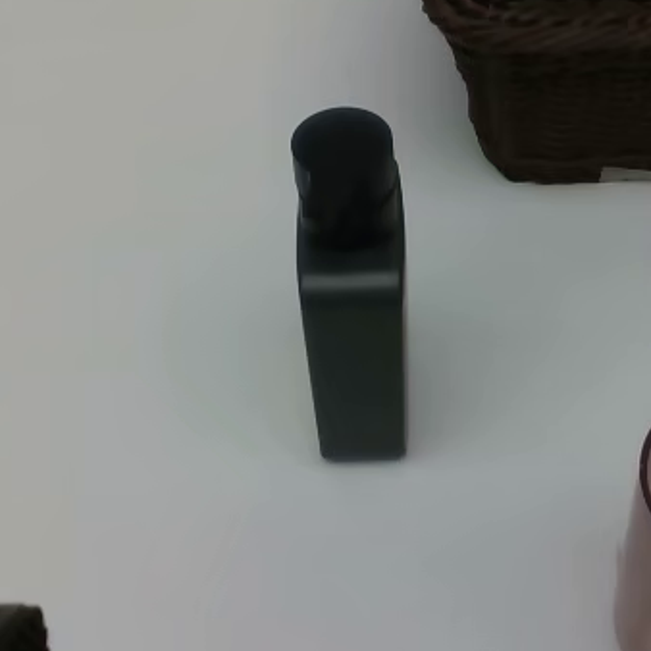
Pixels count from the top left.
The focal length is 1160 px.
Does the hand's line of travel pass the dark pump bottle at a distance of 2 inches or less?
yes

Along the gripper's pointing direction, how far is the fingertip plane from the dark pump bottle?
approx. 9.2 inches

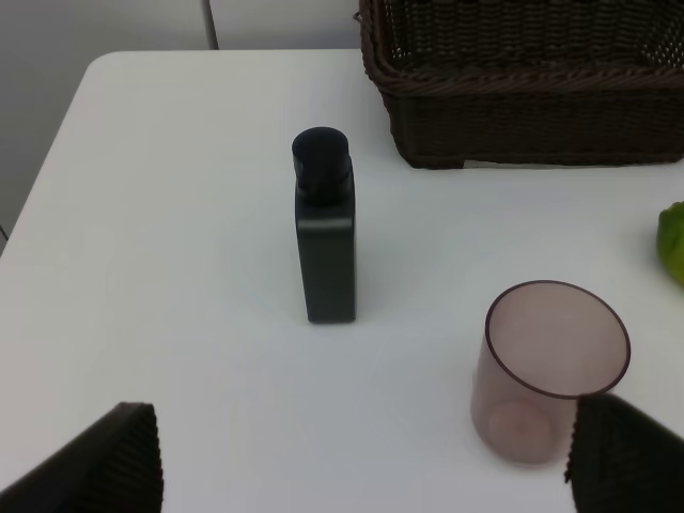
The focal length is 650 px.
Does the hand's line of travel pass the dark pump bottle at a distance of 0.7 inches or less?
no

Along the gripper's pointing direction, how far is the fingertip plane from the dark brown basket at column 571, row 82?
approx. 13.8 inches

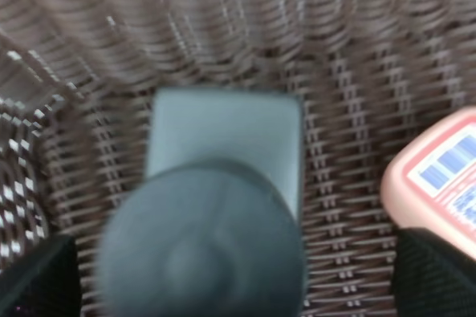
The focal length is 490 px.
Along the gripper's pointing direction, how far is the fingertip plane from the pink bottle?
approx. 1.6 inches

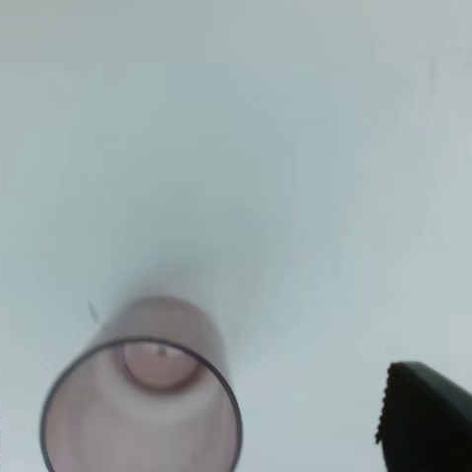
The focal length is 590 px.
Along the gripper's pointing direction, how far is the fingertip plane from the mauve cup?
approx. 5.3 inches

